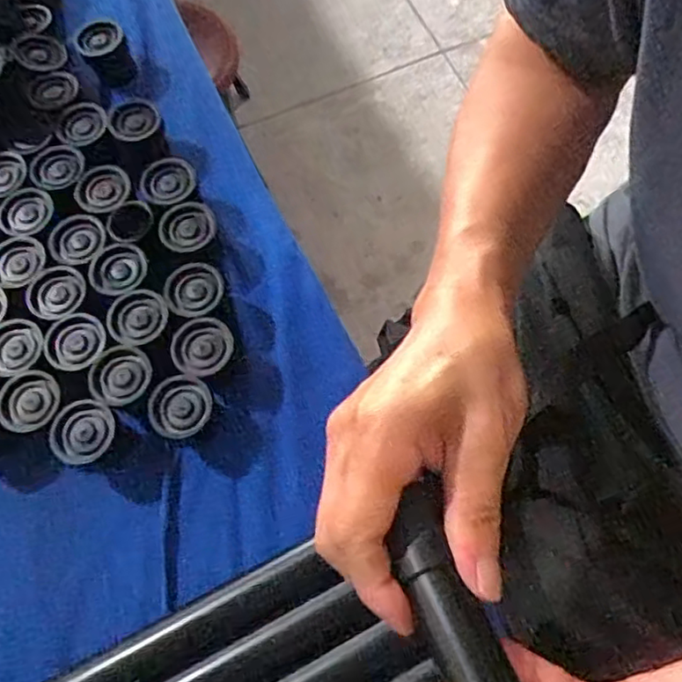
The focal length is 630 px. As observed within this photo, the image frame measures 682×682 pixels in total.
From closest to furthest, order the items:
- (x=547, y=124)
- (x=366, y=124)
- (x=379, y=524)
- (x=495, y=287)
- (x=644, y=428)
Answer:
(x=379, y=524) → (x=495, y=287) → (x=547, y=124) → (x=644, y=428) → (x=366, y=124)

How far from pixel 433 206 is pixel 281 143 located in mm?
316

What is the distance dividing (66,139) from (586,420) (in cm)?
38.4

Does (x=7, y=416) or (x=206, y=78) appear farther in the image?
(x=206, y=78)

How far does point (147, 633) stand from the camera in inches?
12.55

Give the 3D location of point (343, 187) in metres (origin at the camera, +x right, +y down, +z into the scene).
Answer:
(0.005, -0.296, 1.212)

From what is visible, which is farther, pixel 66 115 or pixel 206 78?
pixel 206 78

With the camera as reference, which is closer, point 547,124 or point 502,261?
point 502,261

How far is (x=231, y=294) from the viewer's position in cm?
39.4

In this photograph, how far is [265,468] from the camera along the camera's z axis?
36.7 centimetres

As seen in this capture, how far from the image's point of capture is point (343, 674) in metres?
0.308

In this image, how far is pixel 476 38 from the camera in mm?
1343

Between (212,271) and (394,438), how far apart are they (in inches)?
7.44

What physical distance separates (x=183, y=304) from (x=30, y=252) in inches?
4.07

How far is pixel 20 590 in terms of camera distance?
35.7 cm

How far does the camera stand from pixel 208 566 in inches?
14.06

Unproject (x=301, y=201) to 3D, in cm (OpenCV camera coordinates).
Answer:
(-7.4, -26.2, 117.7)

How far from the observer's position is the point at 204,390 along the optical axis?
1.158ft

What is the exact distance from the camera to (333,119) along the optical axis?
1.243 m

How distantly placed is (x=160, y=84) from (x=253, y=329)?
0.206 m

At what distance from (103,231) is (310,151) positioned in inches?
35.09

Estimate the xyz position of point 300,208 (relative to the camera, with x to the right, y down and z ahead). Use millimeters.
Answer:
(-75, -247, 1171)

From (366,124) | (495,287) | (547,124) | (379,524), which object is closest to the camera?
(379,524)
